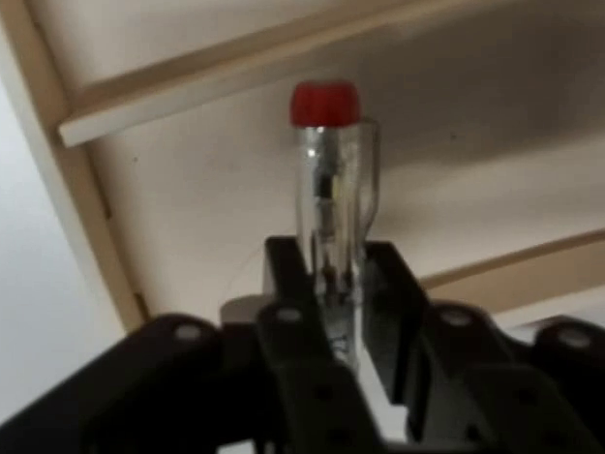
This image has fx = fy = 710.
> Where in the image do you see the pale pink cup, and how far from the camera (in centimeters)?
not found
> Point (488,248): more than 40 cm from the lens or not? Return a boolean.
false
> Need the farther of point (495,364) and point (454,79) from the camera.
point (454,79)
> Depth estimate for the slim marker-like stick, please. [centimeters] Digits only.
16.3
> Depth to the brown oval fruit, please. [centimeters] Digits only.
not in this picture
